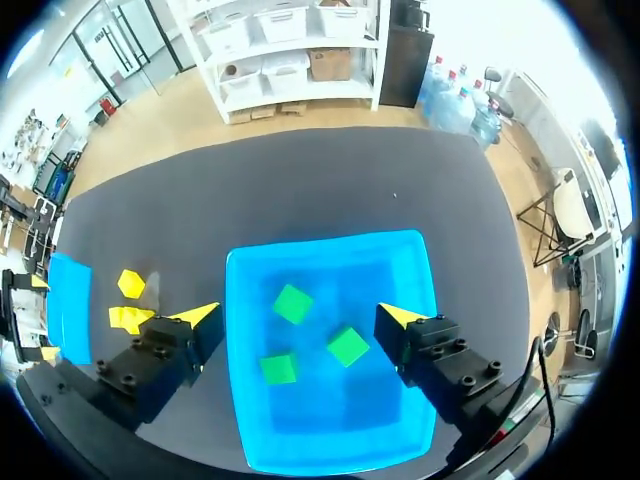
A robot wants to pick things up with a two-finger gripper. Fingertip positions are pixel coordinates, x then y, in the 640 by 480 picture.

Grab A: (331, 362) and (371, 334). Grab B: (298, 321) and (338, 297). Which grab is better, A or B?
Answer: A

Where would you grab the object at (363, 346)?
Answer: [[326, 357], [364, 325]]

